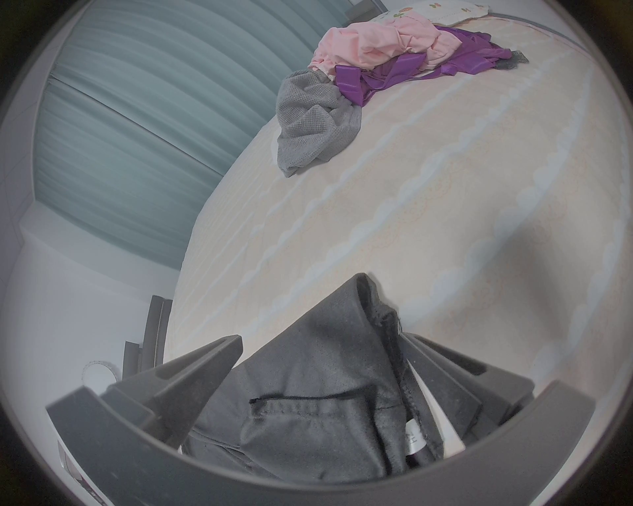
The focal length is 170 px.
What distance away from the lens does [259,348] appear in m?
0.175

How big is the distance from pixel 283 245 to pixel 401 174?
0.155 metres

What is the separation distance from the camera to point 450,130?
4.50 inches

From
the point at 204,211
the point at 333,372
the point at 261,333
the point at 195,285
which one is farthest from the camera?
the point at 204,211

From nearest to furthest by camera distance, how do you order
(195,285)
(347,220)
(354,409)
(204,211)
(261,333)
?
1. (354,409)
2. (347,220)
3. (261,333)
4. (195,285)
5. (204,211)

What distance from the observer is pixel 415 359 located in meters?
0.069

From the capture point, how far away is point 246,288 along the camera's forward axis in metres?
0.238

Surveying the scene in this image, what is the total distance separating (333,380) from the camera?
102mm

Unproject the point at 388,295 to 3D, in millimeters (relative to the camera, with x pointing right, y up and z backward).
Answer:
(50, -29, -112)

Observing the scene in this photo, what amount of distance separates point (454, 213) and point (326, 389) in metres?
0.153

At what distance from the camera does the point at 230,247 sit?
1.131ft

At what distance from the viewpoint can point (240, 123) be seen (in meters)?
1.022

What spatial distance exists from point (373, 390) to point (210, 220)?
79.2cm

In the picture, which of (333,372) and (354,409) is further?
(333,372)

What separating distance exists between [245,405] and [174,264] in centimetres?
253.7

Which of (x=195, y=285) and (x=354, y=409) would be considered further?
(x=195, y=285)

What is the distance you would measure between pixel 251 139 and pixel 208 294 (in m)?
1.286

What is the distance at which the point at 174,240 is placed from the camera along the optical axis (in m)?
1.625

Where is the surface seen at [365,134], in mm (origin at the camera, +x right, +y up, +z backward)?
(64, 157, -193)

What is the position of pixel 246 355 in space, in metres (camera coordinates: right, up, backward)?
(-0.087, -0.128, -0.185)

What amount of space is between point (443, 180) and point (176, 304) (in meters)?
0.980

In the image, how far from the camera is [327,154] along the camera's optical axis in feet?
0.709

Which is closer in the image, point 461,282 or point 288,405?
point 461,282
